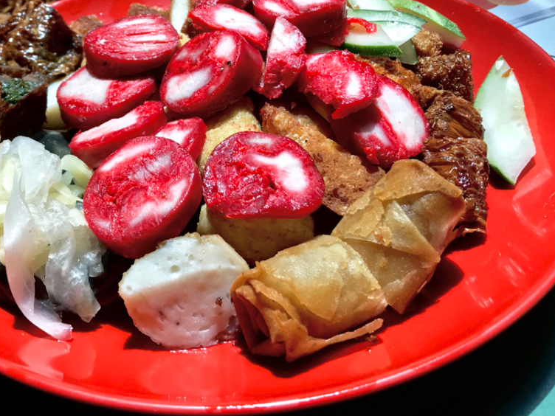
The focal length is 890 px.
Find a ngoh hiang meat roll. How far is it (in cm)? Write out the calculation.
Location: (351, 266)
Endpoints: (247, 342), (457, 188)
Size in the image = √((457 - 247)² + (342 - 188)²) = 260 px
Real size ≈ 8.8 cm
Depth = focal length × real size / size in the image = 890 × 8.8 / 260 = 30.1 cm
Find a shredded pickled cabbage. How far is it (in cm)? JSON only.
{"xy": [35, 230], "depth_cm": 31.7}
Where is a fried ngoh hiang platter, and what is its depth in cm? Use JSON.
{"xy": [213, 165], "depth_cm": 32.6}
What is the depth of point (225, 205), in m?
0.32
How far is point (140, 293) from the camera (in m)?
0.30
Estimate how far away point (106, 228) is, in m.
0.32
